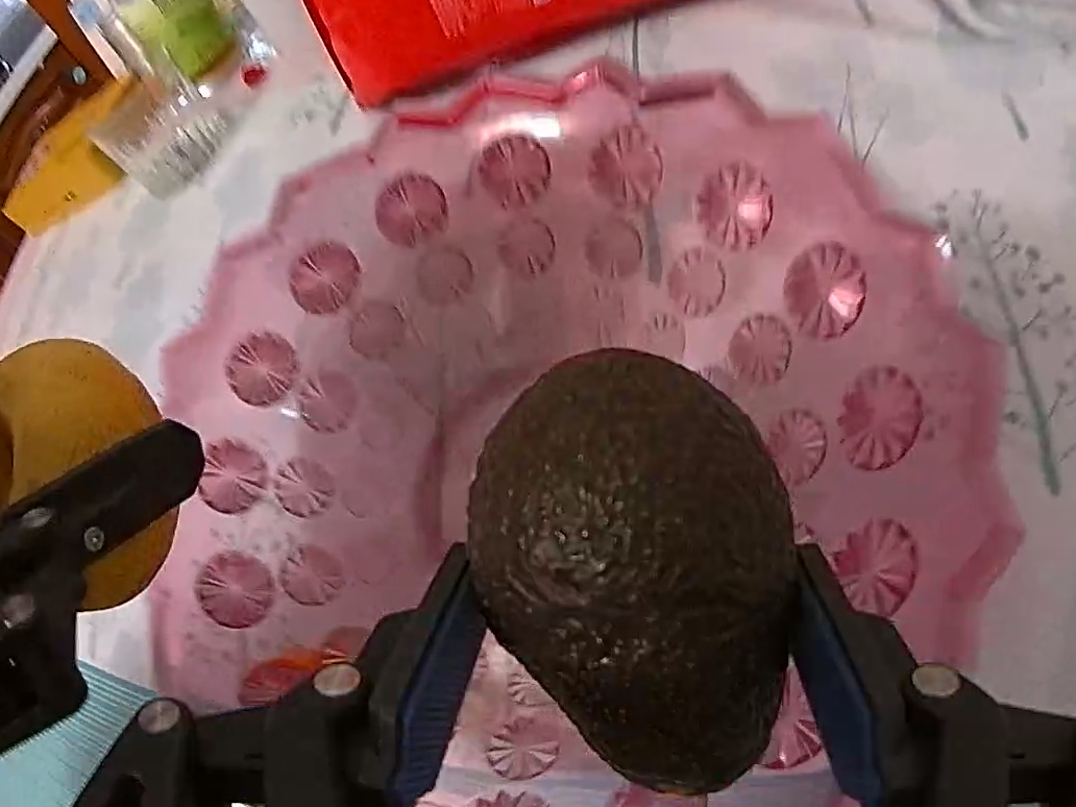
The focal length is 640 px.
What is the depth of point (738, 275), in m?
0.208
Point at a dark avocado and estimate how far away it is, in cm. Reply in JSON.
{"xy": [629, 502], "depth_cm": 9.0}
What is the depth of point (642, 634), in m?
0.088
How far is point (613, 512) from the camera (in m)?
0.090
